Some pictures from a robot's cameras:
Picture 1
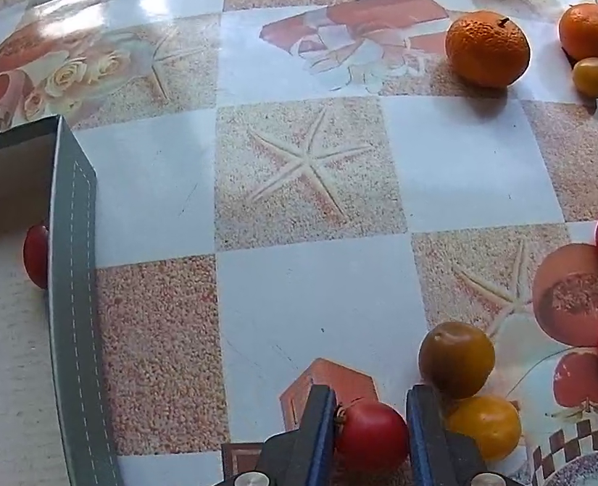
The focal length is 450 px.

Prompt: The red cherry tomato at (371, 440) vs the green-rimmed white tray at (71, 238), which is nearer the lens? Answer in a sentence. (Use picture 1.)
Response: Between the green-rimmed white tray at (71, 238) and the red cherry tomato at (371, 440), the nearer to the camera turns out to be the red cherry tomato.

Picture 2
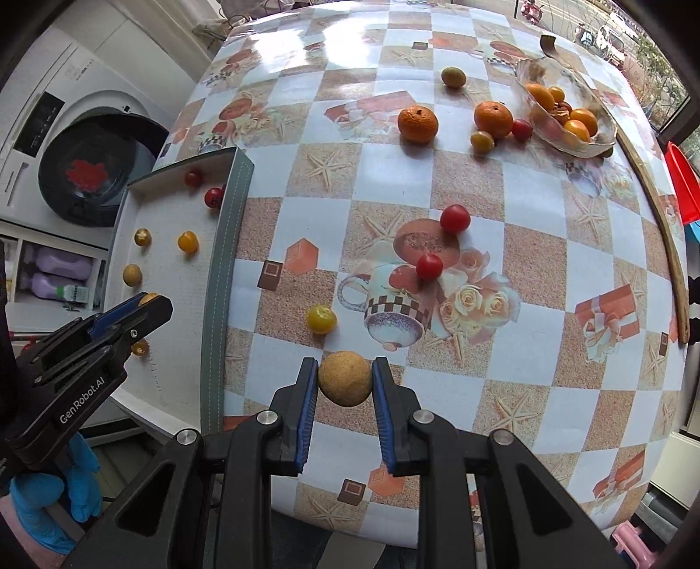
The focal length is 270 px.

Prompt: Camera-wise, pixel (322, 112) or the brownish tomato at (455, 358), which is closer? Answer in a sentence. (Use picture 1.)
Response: Looking at pixel (322, 112) and the brownish tomato at (455, 358), the camera sits closer to the brownish tomato at (455, 358).

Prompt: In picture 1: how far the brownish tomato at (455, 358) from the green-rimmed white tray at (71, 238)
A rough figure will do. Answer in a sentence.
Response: The brownish tomato at (455, 358) and the green-rimmed white tray at (71, 238) sit about 12 centimetres from each other.

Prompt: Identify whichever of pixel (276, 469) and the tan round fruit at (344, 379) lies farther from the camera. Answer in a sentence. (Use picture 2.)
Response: Measured from the camera, the farther of pixel (276, 469) and the tan round fruit at (344, 379) is the tan round fruit at (344, 379).

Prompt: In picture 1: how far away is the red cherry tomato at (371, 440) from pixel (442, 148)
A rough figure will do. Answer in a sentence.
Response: The Euclidean distance from pixel (442, 148) to the red cherry tomato at (371, 440) measures 11 centimetres.

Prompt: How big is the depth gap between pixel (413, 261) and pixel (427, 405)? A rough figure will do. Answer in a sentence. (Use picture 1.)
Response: The camera's distance to pixel (413, 261) is greater than its distance to pixel (427, 405) by 5 centimetres.

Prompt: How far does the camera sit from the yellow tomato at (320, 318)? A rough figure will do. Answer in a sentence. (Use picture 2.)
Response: Measured from the camera, the yellow tomato at (320, 318) is 20 centimetres away.

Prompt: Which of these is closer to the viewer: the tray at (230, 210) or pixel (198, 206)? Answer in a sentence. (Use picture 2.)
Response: Between the tray at (230, 210) and pixel (198, 206), the one more in the foreground is the tray at (230, 210).

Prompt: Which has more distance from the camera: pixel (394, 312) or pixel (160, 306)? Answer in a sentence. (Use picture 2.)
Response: Of pixel (160, 306) and pixel (394, 312), the more distant from the viewpoint is pixel (394, 312).

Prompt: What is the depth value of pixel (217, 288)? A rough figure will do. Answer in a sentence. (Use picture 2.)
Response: Along the camera's viewing axis, pixel (217, 288) is 21 centimetres out.

